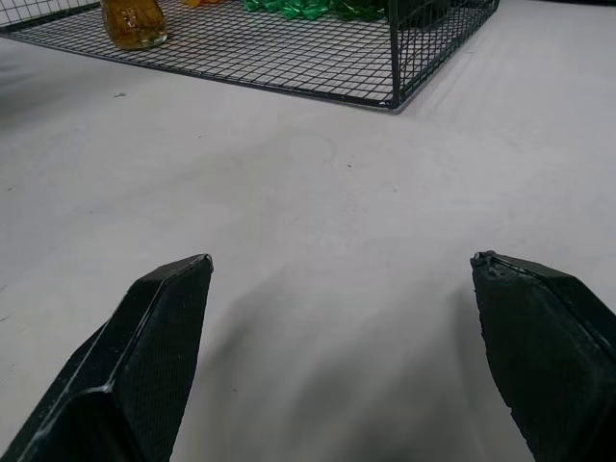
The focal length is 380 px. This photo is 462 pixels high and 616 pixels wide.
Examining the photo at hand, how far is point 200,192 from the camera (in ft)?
0.569

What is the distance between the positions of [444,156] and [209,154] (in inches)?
4.71

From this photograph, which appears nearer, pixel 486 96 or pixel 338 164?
pixel 338 164

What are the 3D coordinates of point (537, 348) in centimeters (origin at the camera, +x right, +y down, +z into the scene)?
(4.4, 2.2, 7.0)

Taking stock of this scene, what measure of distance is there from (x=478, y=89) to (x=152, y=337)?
241 millimetres

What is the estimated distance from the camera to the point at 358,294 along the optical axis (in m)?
0.124

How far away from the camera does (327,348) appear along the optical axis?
111 millimetres

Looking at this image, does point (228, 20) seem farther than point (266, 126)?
Yes

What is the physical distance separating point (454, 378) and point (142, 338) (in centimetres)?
8.1

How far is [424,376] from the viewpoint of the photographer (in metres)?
0.103

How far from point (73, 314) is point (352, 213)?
4.23 inches

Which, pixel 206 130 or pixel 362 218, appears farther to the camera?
pixel 206 130

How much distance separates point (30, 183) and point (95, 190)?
42 millimetres

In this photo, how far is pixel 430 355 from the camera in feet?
0.350

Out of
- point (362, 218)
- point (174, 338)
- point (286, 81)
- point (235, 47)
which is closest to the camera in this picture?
point (174, 338)

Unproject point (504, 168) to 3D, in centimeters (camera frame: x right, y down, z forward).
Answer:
(9.0, -2.8, 17.1)

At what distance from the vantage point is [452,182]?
0.166 metres

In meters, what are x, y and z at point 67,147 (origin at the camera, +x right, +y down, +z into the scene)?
(-0.141, -0.050, 0.222)

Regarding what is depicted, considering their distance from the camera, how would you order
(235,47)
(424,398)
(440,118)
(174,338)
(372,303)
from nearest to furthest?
(174,338)
(424,398)
(372,303)
(440,118)
(235,47)

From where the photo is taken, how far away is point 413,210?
6.04 inches

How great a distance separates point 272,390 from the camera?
0.103 m

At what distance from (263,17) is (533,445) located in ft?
1.440

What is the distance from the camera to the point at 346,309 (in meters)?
0.120
